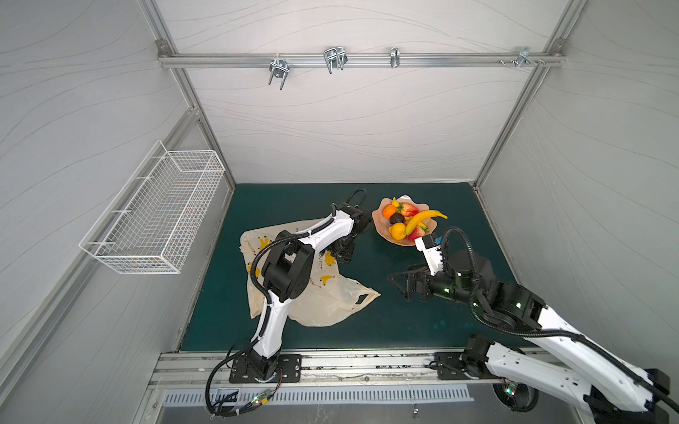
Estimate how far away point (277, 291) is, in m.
0.58
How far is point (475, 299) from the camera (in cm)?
49.1
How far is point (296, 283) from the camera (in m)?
0.54
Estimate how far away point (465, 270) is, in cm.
48.6
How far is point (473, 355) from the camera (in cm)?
65.9
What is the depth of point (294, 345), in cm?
81.5
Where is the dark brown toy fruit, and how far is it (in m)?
(397, 217), 1.055 m
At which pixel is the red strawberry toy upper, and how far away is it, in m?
(408, 210), 1.041 m
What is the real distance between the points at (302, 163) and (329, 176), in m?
0.14
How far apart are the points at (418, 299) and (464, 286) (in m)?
0.12
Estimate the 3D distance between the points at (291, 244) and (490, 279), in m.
0.41
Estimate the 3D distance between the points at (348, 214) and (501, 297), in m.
0.39
